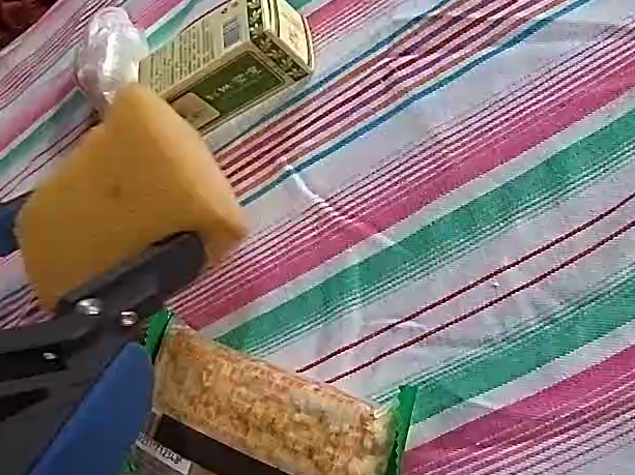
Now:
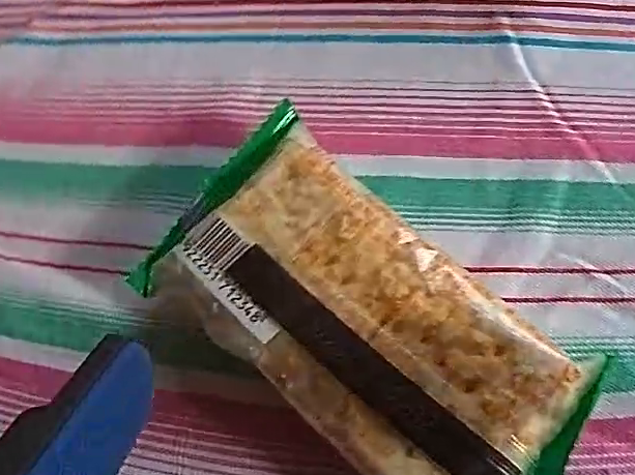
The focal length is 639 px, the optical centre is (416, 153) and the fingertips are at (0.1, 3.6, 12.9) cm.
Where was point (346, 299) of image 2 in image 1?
[220, 426]
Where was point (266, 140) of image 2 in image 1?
[156, 340]
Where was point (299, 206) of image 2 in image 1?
[180, 376]
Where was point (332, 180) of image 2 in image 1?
[192, 350]
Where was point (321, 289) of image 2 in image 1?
[205, 425]
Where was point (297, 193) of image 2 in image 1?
[177, 367]
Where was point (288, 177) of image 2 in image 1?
[170, 360]
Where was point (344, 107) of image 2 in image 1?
[204, 287]
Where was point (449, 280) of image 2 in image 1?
[272, 386]
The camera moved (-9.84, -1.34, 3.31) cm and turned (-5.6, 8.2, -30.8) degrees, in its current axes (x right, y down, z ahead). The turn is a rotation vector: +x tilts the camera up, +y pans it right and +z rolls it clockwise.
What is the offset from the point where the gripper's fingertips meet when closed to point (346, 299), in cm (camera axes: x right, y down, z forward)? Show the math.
Match in image 1: (220, 426)
Lens distortion: too large to triangulate
Estimated depth ≈ 13.5 cm
Right of the camera = (x − centre x) × depth ÷ focal length = (346 − 416) × 13.5 ÷ 639 = -1.5 cm
Down from the camera = (y − centre y) × depth ÷ focal length = (299 − 153) × 13.5 ÷ 639 = 3.1 cm
From the fingertips = (right, down, depth) − fingertips = (-1.5, 3.1, 13.5) − (0.1, 3.6, 12.9) = (-1.6, -0.5, 0.6) cm
Between the fingers? maybe
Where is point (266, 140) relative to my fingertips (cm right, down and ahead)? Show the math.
Match in image 1: (156, 340)
Lens distortion: too large to triangulate
Estimated depth ≈ 16.0 cm
Right of the camera = (x − centre x) × depth ÷ focal length = (266 − 416) × 16.0 ÷ 639 = -3.8 cm
Down from the camera = (y − centre y) × depth ÷ focal length = (140 − 153) × 16.0 ÷ 639 = -0.3 cm
From the fingertips = (right, down, depth) − fingertips = (-3.8, -0.3, 16.0) − (0.1, 3.6, 12.9) = (-3.9, -3.9, 3.1) cm
Between the fingers? no
